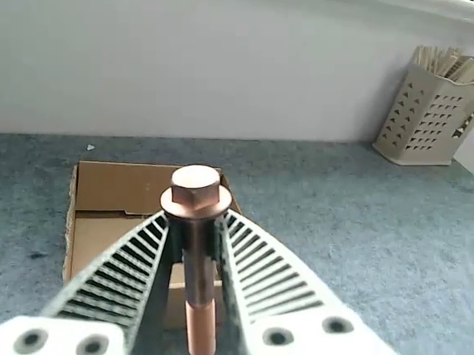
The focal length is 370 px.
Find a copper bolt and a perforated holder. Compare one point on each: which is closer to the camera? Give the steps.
Copper bolt: pixel (196, 240), depth ≈ 11.9 cm
Perforated holder: pixel (428, 107), depth ≈ 58.9 cm
Depths: 11.9 < 58.9
Closer to the camera: copper bolt
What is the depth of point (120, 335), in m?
0.073
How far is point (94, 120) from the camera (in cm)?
49.8
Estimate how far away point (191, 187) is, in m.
0.116
